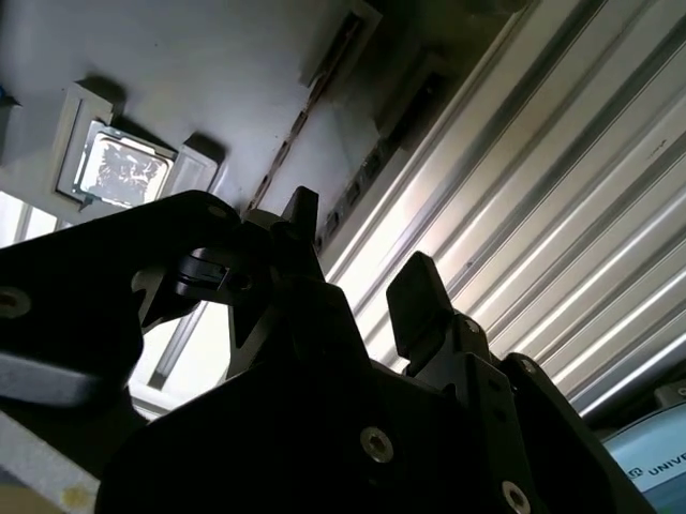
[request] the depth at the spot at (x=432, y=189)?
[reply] 8.2 in
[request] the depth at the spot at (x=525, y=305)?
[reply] 9.5 in
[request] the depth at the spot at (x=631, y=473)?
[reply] 10.1 in
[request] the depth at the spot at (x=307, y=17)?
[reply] 6.5 in
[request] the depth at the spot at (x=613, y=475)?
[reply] 3.2 in
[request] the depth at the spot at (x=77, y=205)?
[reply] 7.6 in
